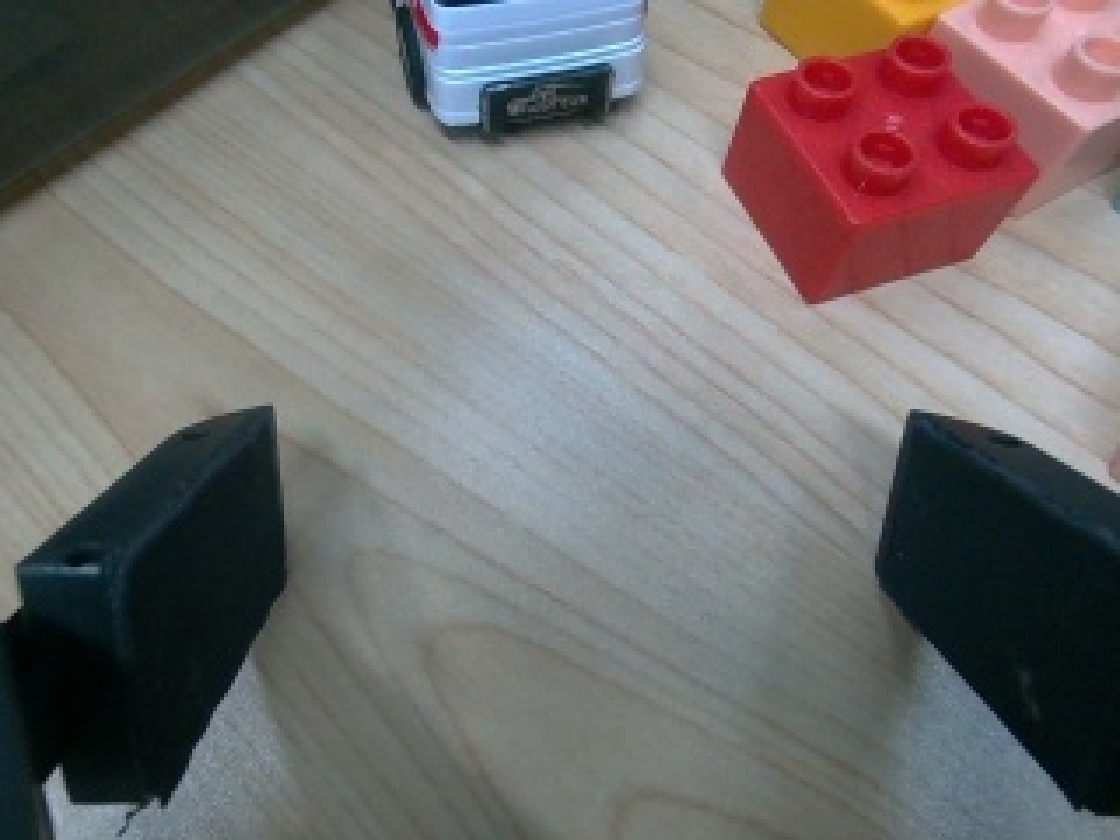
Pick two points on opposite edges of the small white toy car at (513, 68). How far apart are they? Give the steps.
Real span ≈ 4.2 cm
Edge pixels: (404, 68), (642, 68)
Apparent span = 642 − 404 = 238 px
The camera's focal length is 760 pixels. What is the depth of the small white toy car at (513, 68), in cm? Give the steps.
Depth = focal length × real span ÷ apparent span = 760 × 4.2 ÷ 238 = 13.4 cm
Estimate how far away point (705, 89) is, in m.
0.145
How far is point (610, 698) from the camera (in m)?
0.094
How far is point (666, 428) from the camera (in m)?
0.111
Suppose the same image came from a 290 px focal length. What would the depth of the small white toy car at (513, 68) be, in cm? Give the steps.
Depth = focal length × real span ÷ apparent span = 290 × 4.2 ÷ 238 = 5.1 cm
